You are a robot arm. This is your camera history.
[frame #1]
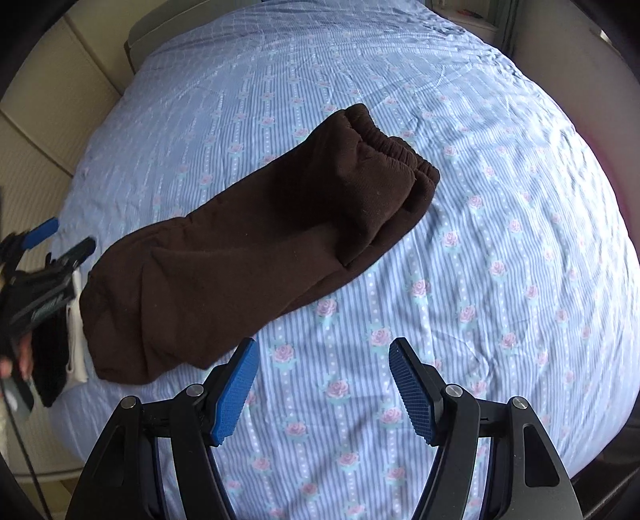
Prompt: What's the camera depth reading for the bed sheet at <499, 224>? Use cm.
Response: 25.1

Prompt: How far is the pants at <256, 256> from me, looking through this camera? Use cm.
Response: 24.3

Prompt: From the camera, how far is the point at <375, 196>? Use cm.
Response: 21.2

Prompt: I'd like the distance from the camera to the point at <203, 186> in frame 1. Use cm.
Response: 33.0

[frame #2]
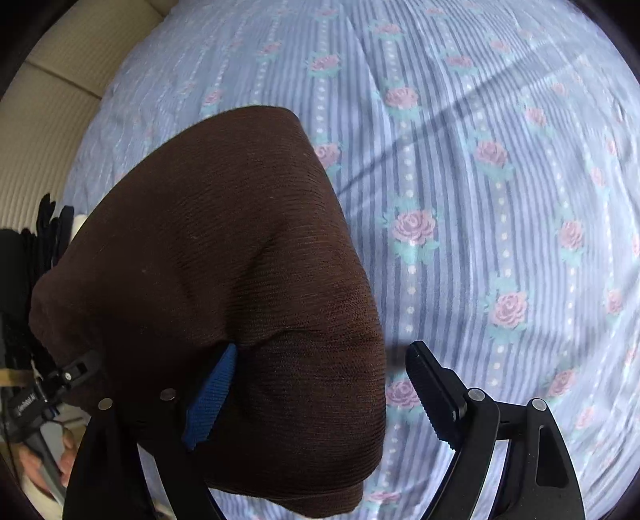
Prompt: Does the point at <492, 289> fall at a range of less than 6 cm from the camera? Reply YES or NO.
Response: NO

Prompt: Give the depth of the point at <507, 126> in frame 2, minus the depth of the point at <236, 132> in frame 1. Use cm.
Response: -24.9

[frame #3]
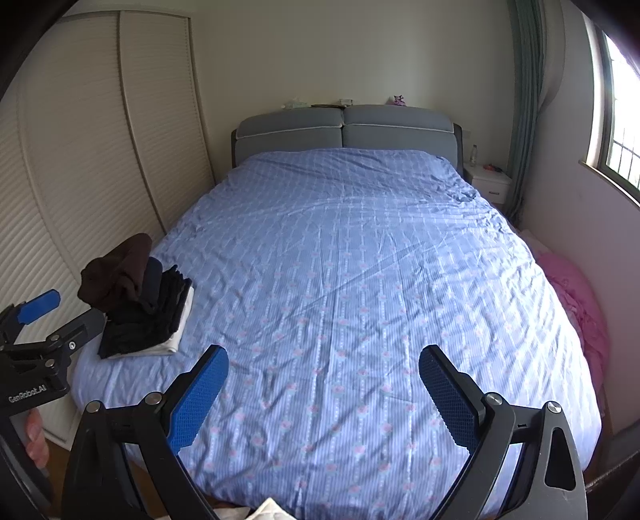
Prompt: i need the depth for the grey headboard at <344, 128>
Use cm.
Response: 165.6

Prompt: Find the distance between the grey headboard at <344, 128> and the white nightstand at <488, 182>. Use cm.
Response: 128.6

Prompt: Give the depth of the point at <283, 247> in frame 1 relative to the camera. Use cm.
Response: 24.1

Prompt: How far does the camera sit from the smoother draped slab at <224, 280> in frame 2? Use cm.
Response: 10.1

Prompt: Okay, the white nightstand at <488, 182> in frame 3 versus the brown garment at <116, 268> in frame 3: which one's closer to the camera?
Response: brown garment

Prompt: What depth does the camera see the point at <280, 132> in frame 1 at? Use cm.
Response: 33.5

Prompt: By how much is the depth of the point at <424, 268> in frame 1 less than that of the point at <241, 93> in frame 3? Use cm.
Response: 146.6

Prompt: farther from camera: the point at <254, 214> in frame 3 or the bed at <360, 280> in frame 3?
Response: point at <254, 214> in frame 3

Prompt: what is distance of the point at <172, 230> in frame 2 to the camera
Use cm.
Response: 9.8

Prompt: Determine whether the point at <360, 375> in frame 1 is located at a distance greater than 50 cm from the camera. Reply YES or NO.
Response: NO

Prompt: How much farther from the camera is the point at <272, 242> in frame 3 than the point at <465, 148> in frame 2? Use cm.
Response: 78.1

